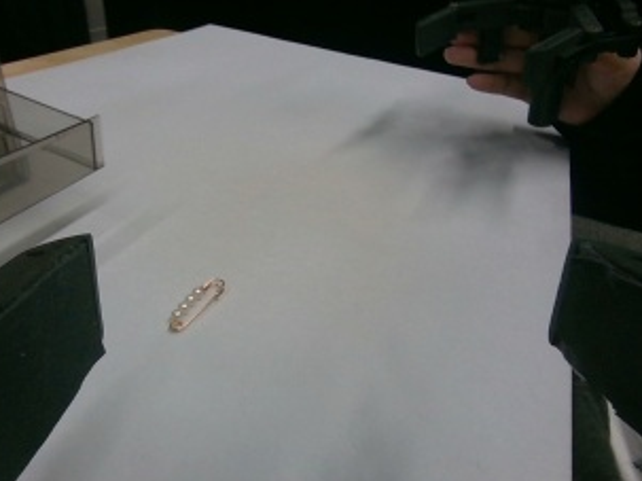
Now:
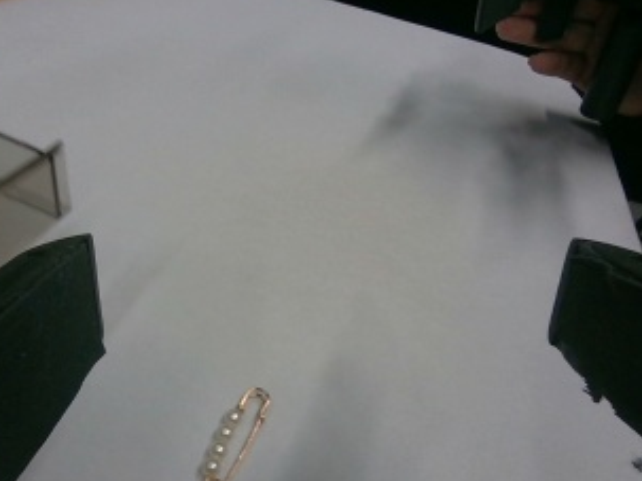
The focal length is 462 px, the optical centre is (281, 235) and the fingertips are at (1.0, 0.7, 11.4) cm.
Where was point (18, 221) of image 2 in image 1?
[63, 169]
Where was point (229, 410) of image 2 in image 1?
[195, 288]
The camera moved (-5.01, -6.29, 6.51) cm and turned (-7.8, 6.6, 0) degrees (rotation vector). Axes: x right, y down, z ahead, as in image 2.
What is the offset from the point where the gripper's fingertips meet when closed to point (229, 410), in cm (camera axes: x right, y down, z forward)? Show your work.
Match in image 1: (195, 288)
Lens distortion: small
Corrected for the turn = (195, 288) rotated by (7.8, -6.6, 0) degrees = (139, 225)
Shift in y = 225 - 410 = -185 px
Pixels from centre = 225 - 235 = -10 px
Depth = (focal length * move down - pixels from centre * move ahead) / shift = (462 * (-6.29) - (-10) * 6.51) / (-185) = (-2905.98 - (-65.1)) / (-185) = -2840.88 / (-185) = 15.4 cm
Right of the camera = (x - centre x) * depth / focal length = (229 - 281) * 15.4 / 462 = -1.7 cm
Down from the camera = (y - centre y) * depth / focal length = (410 - 235) * 15.4 / 462 = 5.8 cm
Offset = (right, down, depth) - fingertips = (-1.7, 5.8, 15.4) - (1.0, 0.7, 11.4) = (-2.7, 5.1, 4.0) cm
Between the fingers? no
